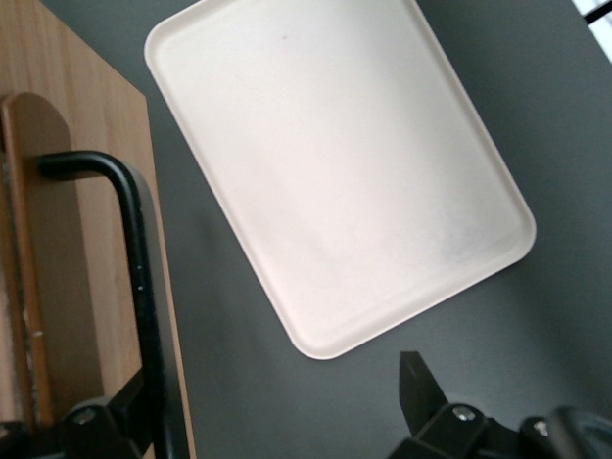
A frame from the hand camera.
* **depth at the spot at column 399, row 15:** 0.38 m
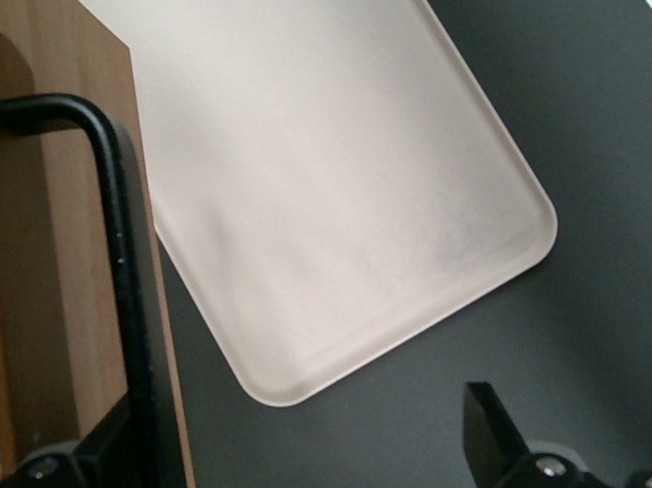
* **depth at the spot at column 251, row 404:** 0.40 m
